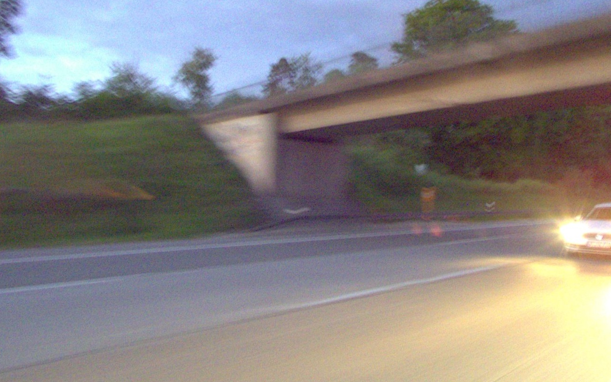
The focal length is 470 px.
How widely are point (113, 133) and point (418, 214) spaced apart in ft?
59.4

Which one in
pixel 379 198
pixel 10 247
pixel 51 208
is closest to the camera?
pixel 10 247

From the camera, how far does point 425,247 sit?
1484 cm

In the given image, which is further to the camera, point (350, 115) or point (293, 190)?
point (293, 190)

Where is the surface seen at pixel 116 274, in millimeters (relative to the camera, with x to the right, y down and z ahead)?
(-3676, 1563, 8834)

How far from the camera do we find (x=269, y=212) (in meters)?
22.2

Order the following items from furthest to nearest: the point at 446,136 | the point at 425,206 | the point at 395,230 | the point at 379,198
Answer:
1. the point at 446,136
2. the point at 425,206
3. the point at 379,198
4. the point at 395,230

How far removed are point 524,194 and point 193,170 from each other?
42.4 metres

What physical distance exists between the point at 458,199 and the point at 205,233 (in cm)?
2787

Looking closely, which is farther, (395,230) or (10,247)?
(395,230)

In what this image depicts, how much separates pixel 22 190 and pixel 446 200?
30808 millimetres

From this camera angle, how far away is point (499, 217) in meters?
35.7

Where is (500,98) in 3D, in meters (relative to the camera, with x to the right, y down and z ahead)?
(6.88, -3.14, 17.07)

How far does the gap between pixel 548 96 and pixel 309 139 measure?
44.5ft

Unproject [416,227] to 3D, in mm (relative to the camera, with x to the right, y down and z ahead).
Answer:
(6143, 1932, 26407)

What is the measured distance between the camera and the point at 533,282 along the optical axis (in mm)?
8637

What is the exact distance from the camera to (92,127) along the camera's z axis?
85.9ft

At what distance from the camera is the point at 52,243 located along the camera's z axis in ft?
48.0

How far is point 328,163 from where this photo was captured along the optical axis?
26782 mm

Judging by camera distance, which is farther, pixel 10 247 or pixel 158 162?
pixel 158 162

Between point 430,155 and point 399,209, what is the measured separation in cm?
3325

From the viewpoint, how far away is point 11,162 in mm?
18441

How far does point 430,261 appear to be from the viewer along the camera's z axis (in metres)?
11.5
